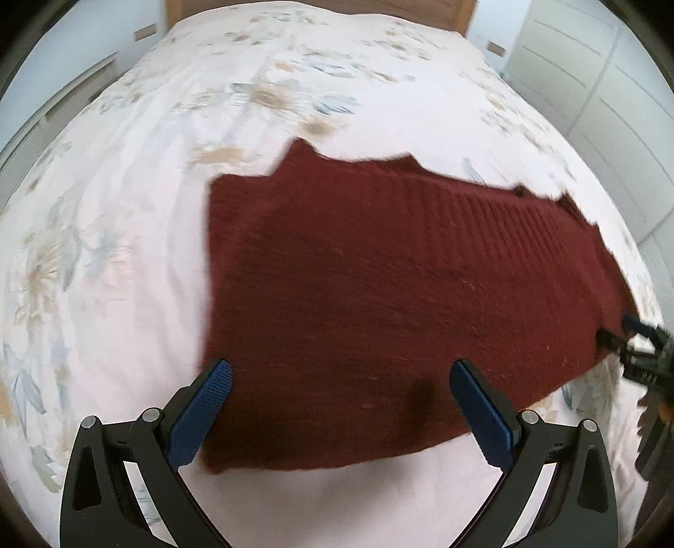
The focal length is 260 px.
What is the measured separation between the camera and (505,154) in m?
0.32

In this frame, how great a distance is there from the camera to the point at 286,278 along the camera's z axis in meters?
0.15

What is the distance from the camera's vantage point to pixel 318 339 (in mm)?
142

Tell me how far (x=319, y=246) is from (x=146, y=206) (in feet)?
0.55

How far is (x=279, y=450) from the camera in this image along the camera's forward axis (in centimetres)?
11.5

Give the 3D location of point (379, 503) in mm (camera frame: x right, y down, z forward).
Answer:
(25, 131, 112)

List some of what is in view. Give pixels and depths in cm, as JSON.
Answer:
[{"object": "dark red knitted sweater", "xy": [400, 295], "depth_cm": 15.9}]

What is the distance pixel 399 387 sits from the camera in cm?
13.7

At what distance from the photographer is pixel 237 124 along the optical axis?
0.25 meters

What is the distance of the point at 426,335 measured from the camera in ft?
0.50

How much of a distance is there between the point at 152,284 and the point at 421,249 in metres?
0.20

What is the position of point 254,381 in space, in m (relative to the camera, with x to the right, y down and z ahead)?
(-0.044, 0.053, 0.127)

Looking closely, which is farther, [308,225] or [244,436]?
[308,225]

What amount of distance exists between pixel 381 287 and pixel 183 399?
12.5 cm

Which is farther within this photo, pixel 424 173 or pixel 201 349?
pixel 424 173

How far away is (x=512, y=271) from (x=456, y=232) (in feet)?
0.20

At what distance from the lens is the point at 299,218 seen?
0.17 m

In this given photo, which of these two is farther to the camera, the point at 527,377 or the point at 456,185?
the point at 456,185
